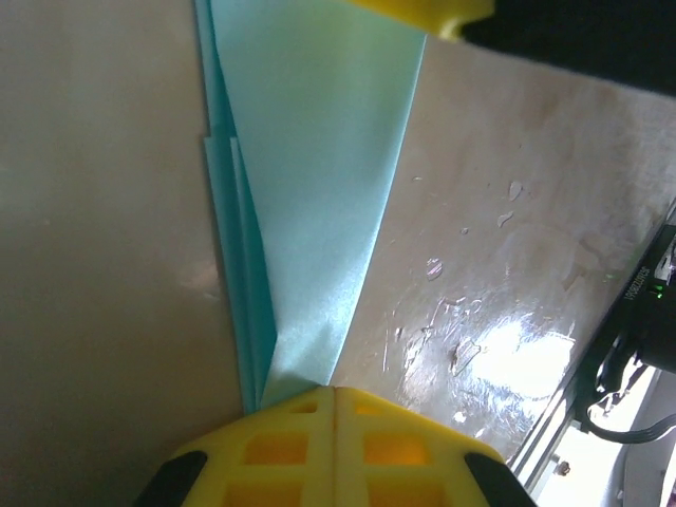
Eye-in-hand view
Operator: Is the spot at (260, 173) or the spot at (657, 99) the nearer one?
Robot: the spot at (260, 173)
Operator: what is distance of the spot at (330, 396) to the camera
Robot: 8.5 cm
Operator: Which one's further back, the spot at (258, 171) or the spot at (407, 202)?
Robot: the spot at (407, 202)
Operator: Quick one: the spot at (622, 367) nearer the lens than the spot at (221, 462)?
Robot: no
